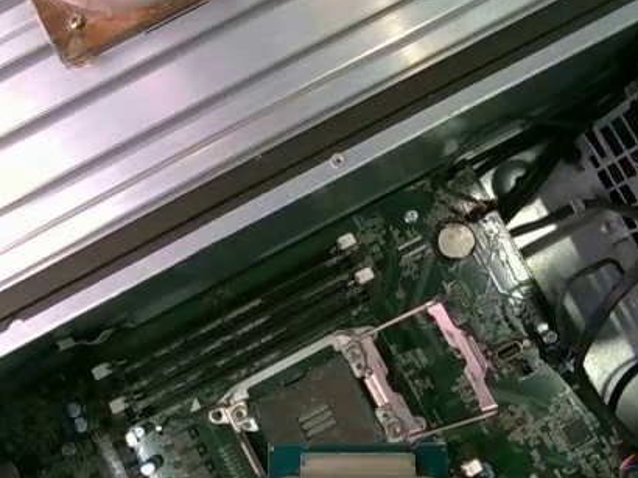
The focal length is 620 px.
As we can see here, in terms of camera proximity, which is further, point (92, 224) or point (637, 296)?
point (92, 224)

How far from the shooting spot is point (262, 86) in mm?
381

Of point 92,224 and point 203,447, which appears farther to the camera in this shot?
point 92,224

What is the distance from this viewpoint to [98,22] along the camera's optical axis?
378 mm

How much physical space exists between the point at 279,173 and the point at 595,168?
9.04 inches

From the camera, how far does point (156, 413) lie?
331 mm

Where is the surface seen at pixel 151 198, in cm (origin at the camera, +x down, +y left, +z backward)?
(-2.4, 10.0, -37.1)

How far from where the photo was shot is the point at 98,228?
14.47 inches

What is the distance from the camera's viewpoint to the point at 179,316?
1.111ft

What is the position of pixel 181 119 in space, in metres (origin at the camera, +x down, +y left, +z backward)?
(-0.072, 0.084, -0.380)

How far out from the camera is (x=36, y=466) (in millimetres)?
327

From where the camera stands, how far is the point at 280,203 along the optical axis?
0.197 meters

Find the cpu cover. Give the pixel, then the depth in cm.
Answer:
[466, 352], 28.4 cm

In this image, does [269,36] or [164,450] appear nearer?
[164,450]

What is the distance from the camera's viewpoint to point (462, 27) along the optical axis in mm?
381

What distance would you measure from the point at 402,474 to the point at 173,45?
31.4 cm

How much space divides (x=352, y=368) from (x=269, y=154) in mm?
169

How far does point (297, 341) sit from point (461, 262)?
0.101 metres
